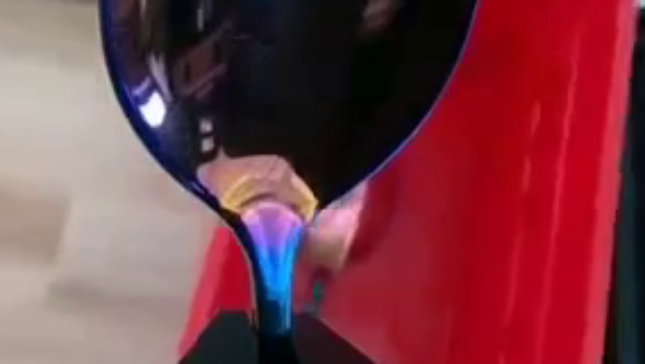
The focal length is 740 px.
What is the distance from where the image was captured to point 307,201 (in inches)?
4.09

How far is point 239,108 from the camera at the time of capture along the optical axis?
104 millimetres

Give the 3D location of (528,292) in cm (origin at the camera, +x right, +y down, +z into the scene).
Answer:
(6.1, 3.4, 23.4)

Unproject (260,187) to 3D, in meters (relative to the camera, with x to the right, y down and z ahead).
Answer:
(-0.009, 0.001, 0.103)

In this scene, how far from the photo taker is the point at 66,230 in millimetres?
291

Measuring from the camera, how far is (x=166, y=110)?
0.331 feet

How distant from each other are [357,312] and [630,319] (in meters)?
0.10

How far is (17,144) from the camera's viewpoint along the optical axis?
304 millimetres

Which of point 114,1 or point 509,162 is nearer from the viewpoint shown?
point 114,1

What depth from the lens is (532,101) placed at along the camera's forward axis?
0.28 meters

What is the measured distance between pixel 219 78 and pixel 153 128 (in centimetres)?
1.2

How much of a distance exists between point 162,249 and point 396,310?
0.311 feet

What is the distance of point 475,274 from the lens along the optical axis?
0.28m

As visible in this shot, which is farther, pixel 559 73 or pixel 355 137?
pixel 559 73

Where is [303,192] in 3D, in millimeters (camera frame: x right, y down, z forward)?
(-3, 1, 104)

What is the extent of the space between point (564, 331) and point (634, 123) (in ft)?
0.49

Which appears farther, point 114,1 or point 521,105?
point 521,105

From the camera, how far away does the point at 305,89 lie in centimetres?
10.7

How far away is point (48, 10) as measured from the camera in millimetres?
332
